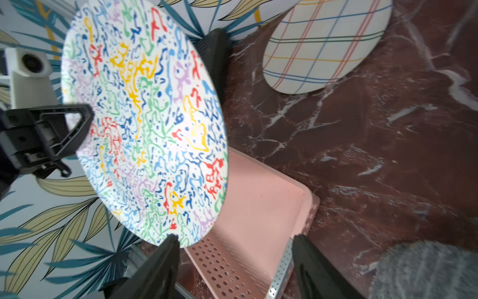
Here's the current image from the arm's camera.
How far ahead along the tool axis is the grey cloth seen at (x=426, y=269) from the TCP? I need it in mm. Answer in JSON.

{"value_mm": 29}

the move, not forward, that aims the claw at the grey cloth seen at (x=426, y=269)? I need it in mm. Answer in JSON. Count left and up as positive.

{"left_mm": -173, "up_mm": -74}

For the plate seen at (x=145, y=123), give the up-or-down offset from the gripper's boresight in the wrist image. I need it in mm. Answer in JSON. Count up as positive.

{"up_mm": 30}

